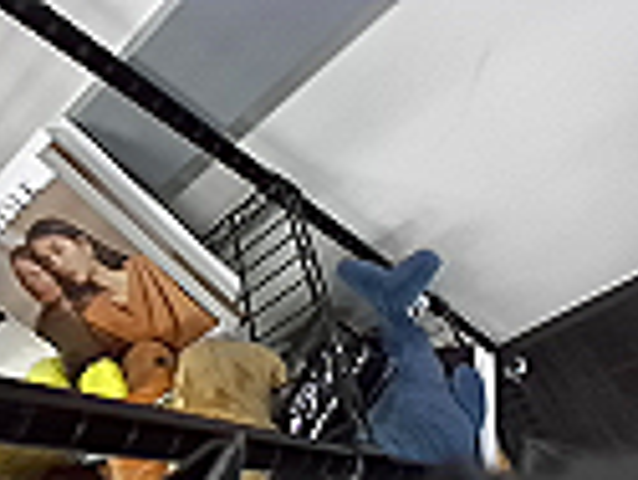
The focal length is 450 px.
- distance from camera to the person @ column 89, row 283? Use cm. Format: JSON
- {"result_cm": 42.8}
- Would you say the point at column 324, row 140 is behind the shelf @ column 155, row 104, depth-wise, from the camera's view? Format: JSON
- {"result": true}
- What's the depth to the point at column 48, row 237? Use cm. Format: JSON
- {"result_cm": 40.8}
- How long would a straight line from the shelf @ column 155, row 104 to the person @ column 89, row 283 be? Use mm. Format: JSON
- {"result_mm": 182}
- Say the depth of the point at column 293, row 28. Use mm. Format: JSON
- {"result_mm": 434}
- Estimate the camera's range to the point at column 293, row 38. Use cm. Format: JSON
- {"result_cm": 44.0}
